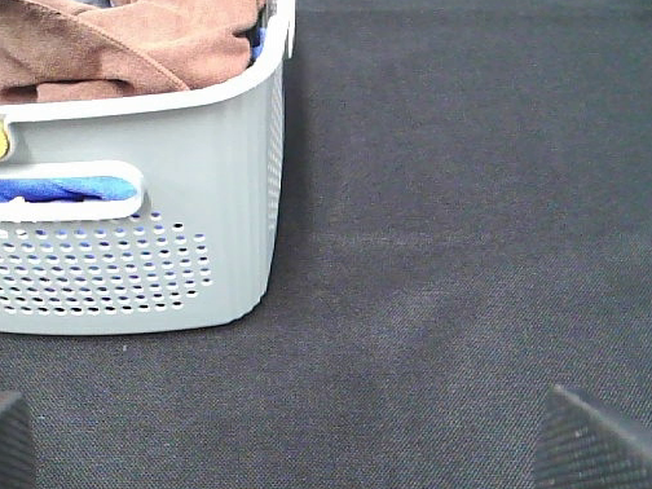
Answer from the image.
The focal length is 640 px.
[request] wrist view, fingers at the brown towel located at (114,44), up or down?
[reply] Head up to aim at the brown towel.
[request] How far must I translate sideways so my jaws align with the grey perforated basket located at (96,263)? No need to be exact.
[reply] I'd say 102 millimeters to the left.
[request] Give the along-axis distance from the fingertip plane to the grey perforated basket. No need to be exact.
[reply] 234 millimeters or so.
[request] left or right of the gripper, the brown towel?
[reply] Left, that's it.
[request] 600 millimeters forward along the gripper axis — would that still leave it short of the brown towel? (Y/N)
[reply] N
